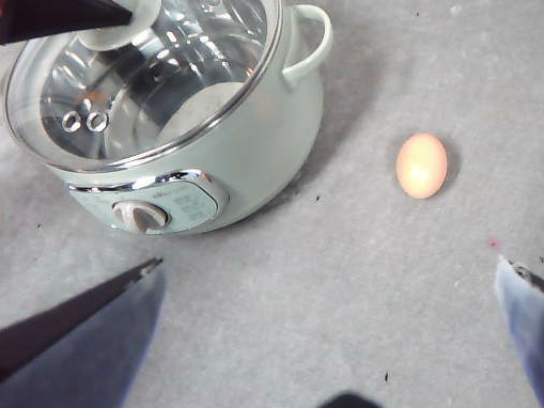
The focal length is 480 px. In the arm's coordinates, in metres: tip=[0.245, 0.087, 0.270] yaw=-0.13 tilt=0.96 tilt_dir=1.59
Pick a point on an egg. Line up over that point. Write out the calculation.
Egg: pixel (421, 165)
Where the gripper would land: (412, 403)
Offset right in the image ≈ 0.023 m
Offset up in the image ≈ 0.170 m
Image right, in the arm's axes = (cos(yaw), sin(yaw)) = (cos(-0.13), sin(-0.13)) = (0.992, -0.130)
Image up, in the arm's axes = (-sin(yaw), cos(yaw)) = (0.130, 0.992)
Move = offset right × image right + offset up × image up = 0.023 × (0.992, -0.130) + 0.170 × (0.130, 0.992) = (0.045, 0.166) m
Target = tip + move = (0.245, 0.087) + (0.045, 0.166) = (0.290, 0.253) m
Length of the move = √(0.045² + 0.166²) = 0.172 m
Lined up to begin with (within 0.02 m)? 0.172 ≥ 0.02, so no
